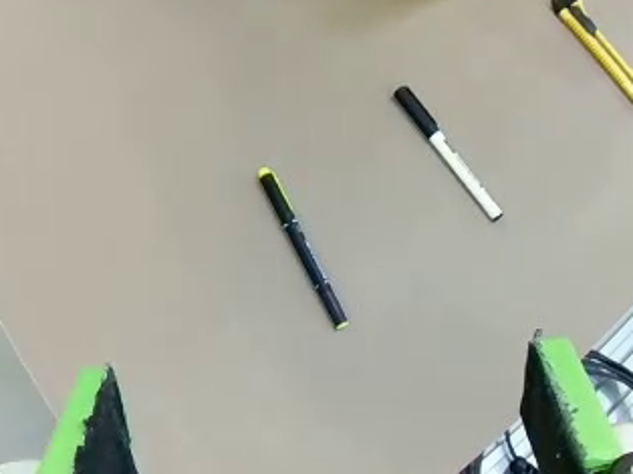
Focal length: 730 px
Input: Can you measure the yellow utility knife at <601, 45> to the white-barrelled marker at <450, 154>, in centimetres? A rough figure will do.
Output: approximately 23 centimetres
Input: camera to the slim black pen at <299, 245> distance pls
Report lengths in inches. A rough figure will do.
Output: approximately 21 inches
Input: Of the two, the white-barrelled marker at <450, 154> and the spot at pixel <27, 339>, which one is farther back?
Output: the white-barrelled marker at <450, 154>
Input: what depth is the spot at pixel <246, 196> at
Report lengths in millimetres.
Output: approximately 550 millimetres
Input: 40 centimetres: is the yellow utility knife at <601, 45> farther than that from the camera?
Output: yes
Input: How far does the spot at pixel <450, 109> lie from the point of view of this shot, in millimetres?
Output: approximately 620 millimetres
